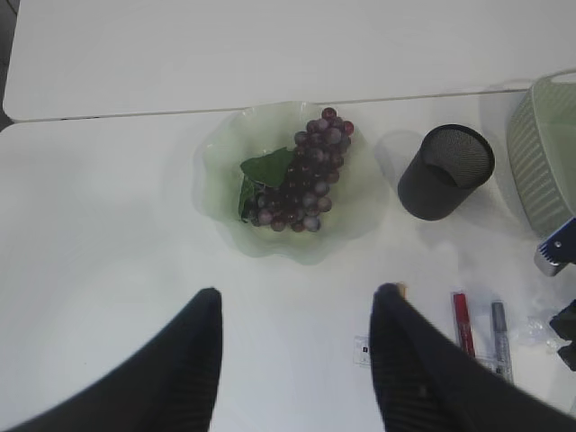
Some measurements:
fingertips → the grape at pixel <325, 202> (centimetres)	39.7
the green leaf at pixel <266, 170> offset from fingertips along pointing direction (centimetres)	41.0
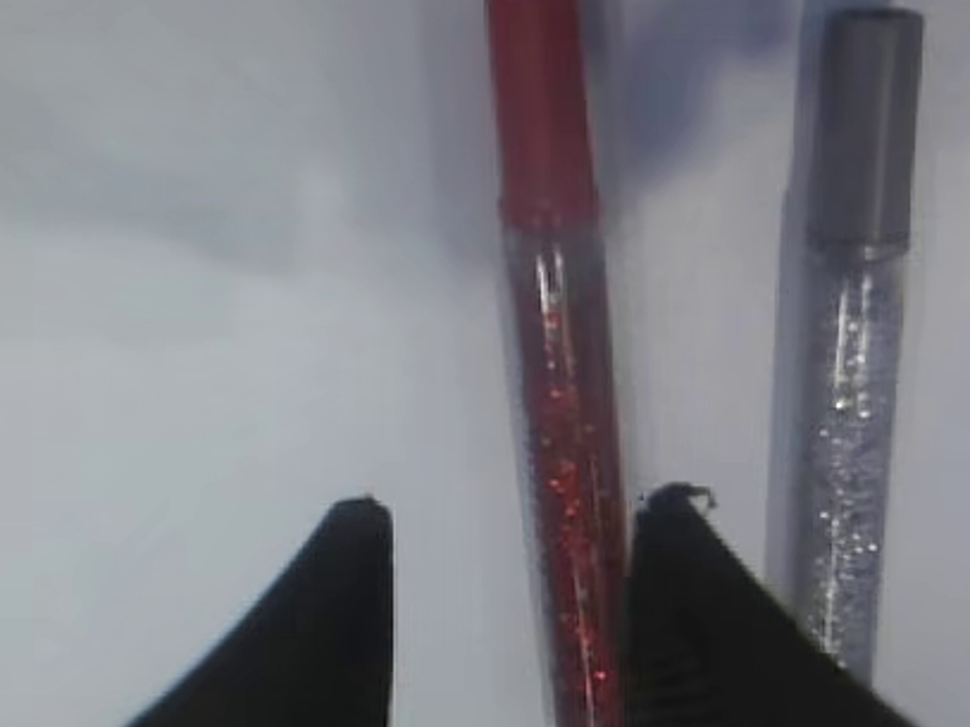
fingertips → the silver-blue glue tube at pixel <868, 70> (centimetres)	8.2
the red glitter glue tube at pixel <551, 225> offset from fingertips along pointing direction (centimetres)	5.1
